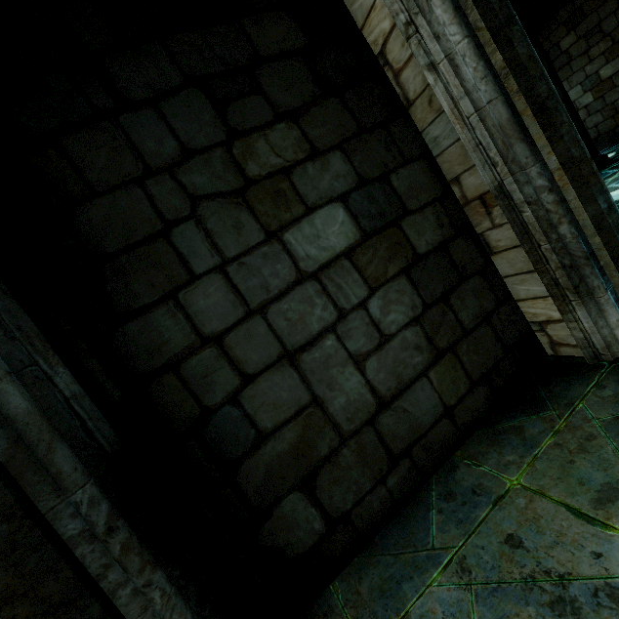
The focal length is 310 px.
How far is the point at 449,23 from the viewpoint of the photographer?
6.51 feet

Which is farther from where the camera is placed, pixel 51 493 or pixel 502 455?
pixel 502 455

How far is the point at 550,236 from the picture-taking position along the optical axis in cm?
223

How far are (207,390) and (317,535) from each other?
119 centimetres

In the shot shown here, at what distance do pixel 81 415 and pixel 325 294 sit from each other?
150 cm

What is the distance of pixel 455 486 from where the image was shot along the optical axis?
214cm

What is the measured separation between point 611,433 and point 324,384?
1718mm

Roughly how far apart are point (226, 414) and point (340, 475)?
2.91 feet

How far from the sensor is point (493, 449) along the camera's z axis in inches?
87.9

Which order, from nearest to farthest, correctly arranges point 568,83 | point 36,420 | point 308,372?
point 36,420 → point 308,372 → point 568,83

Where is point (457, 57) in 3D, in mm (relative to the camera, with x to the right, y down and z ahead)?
(983, -1681, 2082)

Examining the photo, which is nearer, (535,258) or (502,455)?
(502,455)

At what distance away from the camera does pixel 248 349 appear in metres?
2.01

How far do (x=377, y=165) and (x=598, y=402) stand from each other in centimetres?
226

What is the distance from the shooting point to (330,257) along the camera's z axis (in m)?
2.25

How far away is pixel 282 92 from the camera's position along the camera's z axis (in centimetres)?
224

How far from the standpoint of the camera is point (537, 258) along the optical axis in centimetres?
230

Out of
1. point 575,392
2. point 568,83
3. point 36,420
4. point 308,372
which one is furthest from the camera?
point 568,83

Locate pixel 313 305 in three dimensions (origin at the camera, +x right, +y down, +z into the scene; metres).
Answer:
(0.03, -0.03, 2.17)

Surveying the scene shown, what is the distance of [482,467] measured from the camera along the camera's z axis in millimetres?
2155

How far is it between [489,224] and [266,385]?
2.18 metres

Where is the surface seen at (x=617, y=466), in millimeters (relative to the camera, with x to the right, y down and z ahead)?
(1646, 839, 1681)
